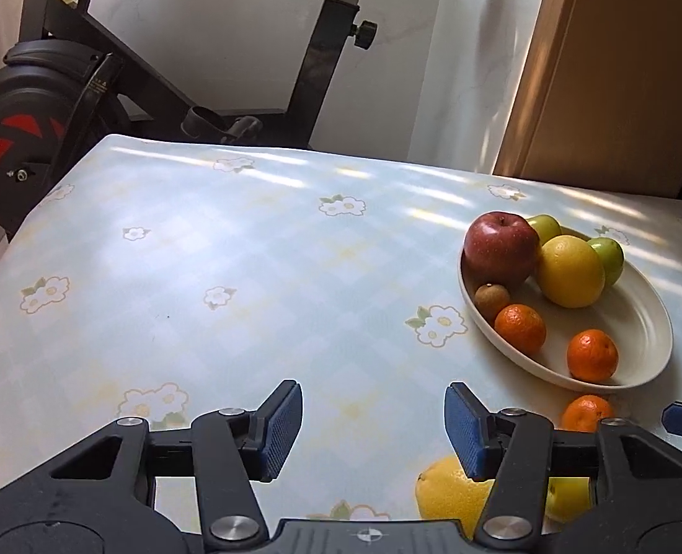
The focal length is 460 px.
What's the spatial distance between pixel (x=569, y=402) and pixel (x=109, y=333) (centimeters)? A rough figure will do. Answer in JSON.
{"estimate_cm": 32}

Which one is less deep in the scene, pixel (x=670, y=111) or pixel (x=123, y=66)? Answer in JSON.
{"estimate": "pixel (x=670, y=111)"}

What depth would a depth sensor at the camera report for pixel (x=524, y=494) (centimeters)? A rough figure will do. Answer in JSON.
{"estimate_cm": 7}

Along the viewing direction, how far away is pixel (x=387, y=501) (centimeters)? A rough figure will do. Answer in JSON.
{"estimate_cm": 23}

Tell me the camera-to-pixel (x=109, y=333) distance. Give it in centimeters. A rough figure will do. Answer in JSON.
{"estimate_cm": 29}

